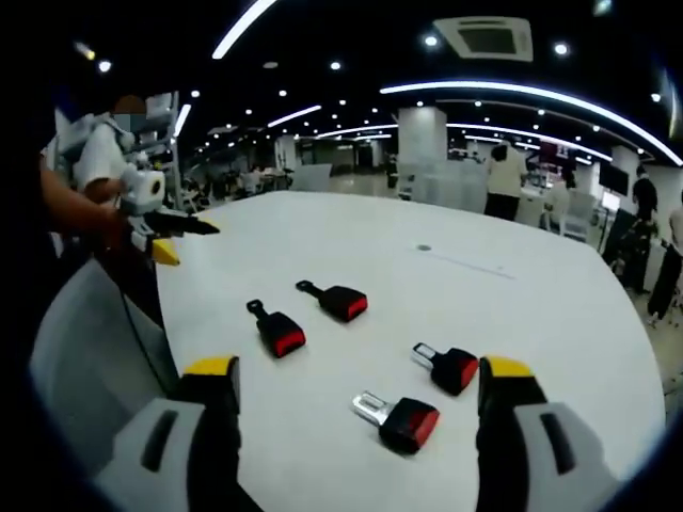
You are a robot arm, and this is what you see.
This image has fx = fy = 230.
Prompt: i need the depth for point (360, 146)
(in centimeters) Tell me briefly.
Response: Its depth is about 553 centimetres.

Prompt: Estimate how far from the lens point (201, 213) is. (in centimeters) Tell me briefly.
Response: That's 131 centimetres.

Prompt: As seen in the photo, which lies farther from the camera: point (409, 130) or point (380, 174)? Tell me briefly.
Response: I'd go with point (380, 174).

